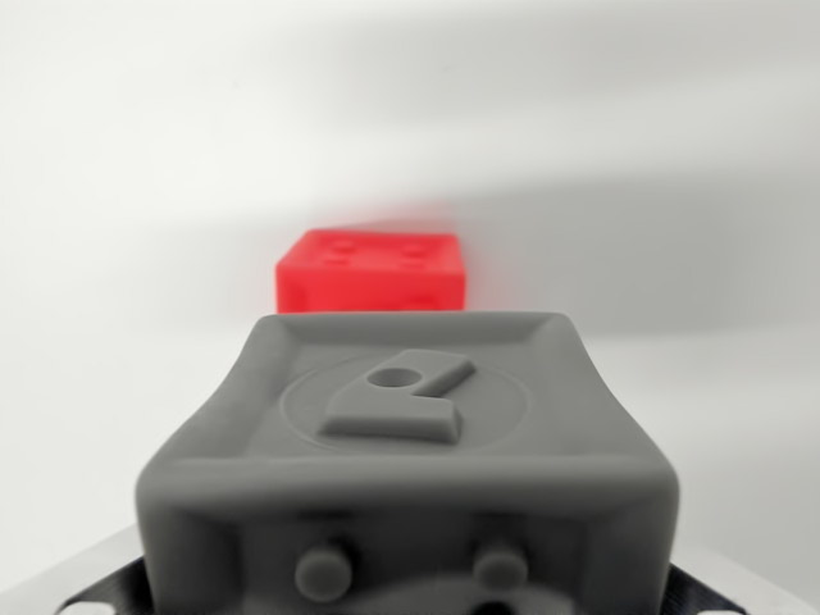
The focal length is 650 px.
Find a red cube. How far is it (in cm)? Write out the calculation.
Pixel: (335, 269)
Opposite edges: (276, 270), (464, 270)
Apparent size = 464 − 276 = 188 px
Physical size ≈ 5.3 cm
Distance from the camera = focal length × physical size ÷ apparent size = 650 × 5.3 ÷ 188 = 18.3 cm
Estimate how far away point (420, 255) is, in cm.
21.5
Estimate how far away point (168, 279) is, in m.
0.237
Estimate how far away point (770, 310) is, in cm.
24.0
